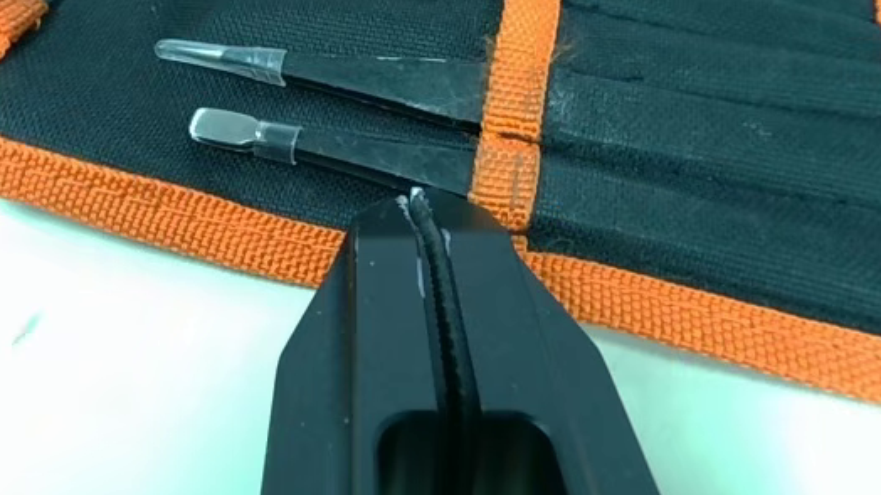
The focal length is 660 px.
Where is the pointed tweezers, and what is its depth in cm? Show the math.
Location: (399, 164)
Edges: (188, 132), (471, 172)
Span in the image = √((471 − 188)² + (172 − 132)²) = 286 px
Real span ≈ 4.6 cm
Distance from the camera = focal length × real span / span in the image = 660 × 4.6 / 286 = 10.6 cm
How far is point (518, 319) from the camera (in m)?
0.067
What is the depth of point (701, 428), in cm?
9.1
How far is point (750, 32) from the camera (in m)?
0.117
